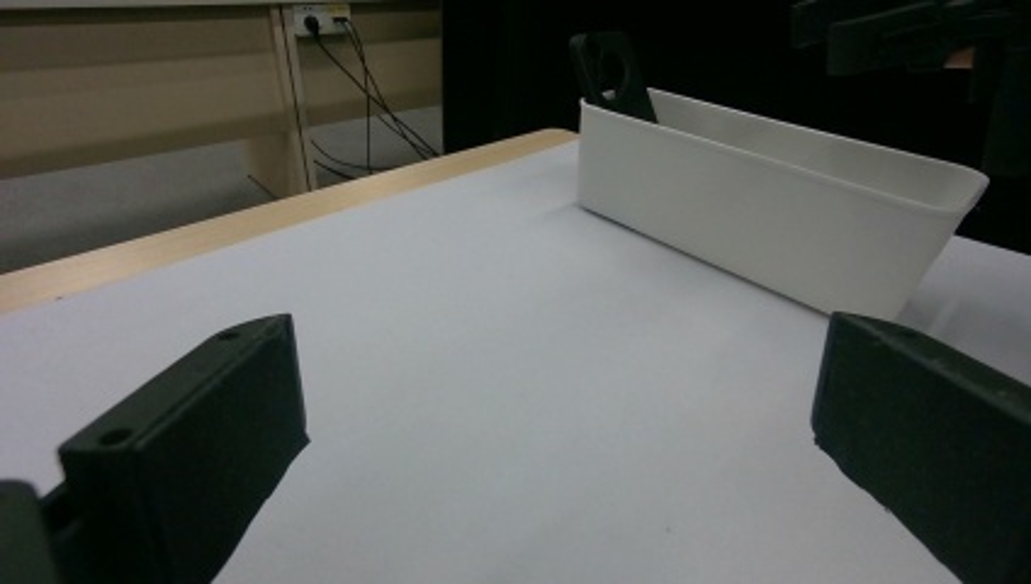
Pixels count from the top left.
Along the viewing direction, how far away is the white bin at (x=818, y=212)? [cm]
That's 33.9 cm.
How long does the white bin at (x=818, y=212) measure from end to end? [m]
0.258 m or so.
